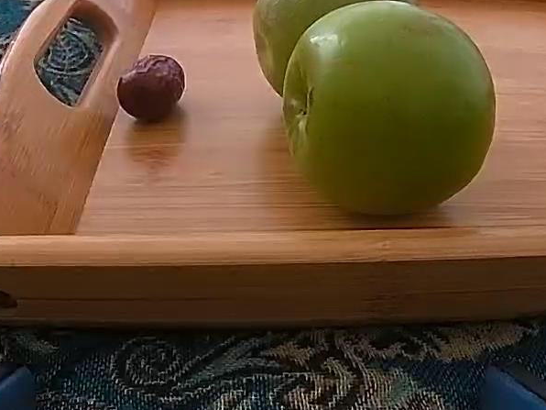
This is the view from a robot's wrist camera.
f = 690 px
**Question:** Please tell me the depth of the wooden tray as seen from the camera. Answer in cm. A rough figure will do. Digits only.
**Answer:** 15

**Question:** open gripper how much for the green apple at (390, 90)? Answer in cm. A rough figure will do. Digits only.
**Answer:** 6

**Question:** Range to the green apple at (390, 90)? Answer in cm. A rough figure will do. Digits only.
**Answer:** 16

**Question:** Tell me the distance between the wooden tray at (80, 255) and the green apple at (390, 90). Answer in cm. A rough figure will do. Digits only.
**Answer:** 8

